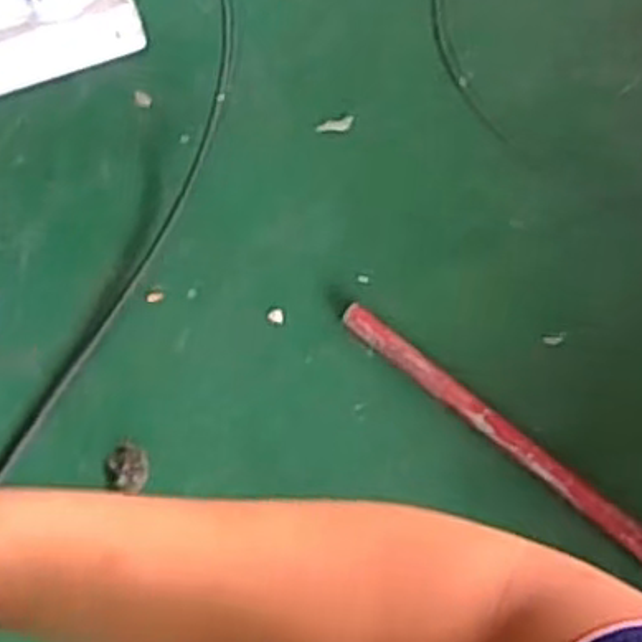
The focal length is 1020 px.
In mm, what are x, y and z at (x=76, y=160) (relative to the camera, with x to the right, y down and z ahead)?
(-432, -287, 1863)

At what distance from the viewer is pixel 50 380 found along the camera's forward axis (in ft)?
5.50

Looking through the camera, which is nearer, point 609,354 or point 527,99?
point 609,354

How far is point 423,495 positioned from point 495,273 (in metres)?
0.42

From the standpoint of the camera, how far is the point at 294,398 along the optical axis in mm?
1655

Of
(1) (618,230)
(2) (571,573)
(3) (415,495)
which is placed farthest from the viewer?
(1) (618,230)

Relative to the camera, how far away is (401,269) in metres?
1.75

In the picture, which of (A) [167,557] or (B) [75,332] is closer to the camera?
(A) [167,557]

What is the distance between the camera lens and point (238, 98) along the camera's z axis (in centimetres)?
187.4

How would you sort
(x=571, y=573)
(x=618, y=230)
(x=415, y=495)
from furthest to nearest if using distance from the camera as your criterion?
1. (x=618, y=230)
2. (x=415, y=495)
3. (x=571, y=573)

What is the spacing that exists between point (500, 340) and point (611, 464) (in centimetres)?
27.3

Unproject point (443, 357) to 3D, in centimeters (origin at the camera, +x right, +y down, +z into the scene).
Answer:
(20.8, 6.1, 171.2)

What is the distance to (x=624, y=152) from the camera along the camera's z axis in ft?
5.94

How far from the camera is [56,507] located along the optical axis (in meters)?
0.42

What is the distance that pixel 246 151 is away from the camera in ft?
5.96

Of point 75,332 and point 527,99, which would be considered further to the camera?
point 527,99

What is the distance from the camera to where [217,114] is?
1741mm

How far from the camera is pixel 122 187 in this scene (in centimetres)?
182.0

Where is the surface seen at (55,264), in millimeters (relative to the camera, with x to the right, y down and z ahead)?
(-446, -97, 1780)

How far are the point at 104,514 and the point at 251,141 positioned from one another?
145.9 centimetres

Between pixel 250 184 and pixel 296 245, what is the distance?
0.14m

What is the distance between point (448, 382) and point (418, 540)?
1.22 metres

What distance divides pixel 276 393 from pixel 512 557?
126.7cm
